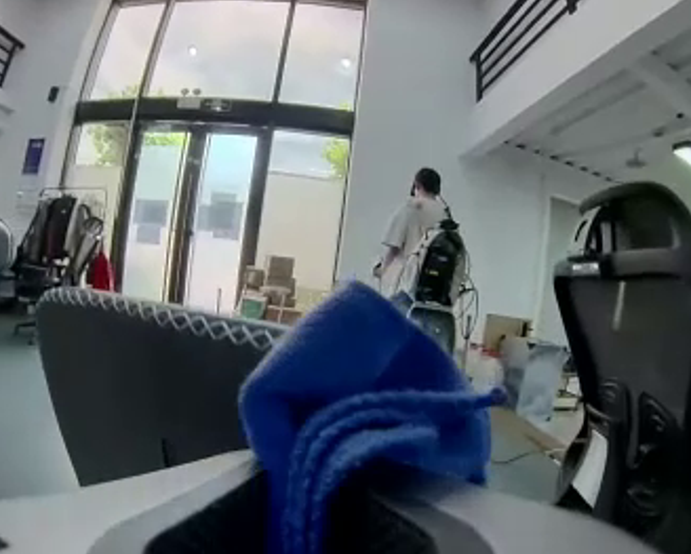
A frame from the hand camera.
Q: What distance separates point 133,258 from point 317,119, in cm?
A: 260.6
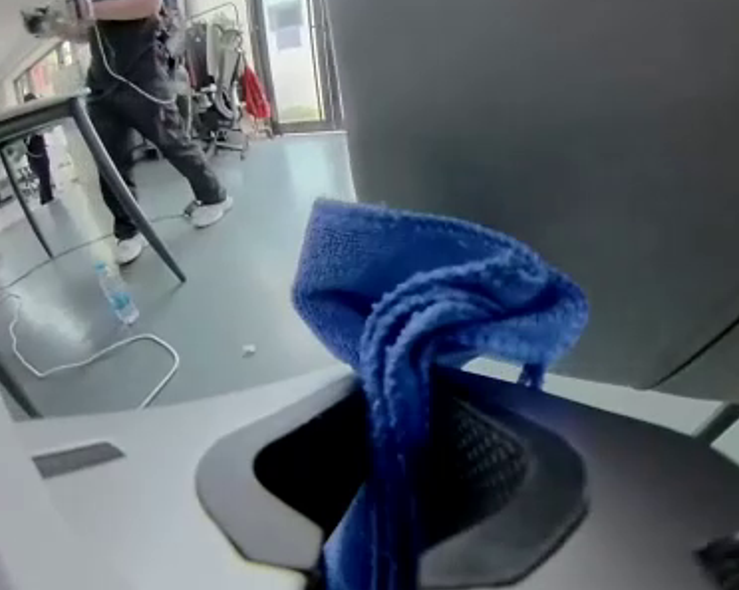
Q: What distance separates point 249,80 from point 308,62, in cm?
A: 68.5
